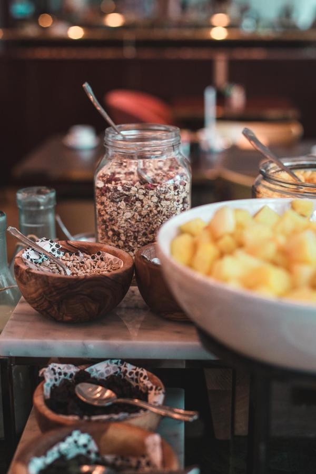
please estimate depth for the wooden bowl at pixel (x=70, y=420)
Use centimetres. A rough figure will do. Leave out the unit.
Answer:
97
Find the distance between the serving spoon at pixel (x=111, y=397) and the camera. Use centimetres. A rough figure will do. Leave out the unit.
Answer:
101
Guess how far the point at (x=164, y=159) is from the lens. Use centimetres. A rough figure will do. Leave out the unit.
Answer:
127
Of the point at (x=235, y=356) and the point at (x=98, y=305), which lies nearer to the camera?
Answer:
point at (x=235, y=356)
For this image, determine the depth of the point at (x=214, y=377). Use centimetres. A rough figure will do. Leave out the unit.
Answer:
110
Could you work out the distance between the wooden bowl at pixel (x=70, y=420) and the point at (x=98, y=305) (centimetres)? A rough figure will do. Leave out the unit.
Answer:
16
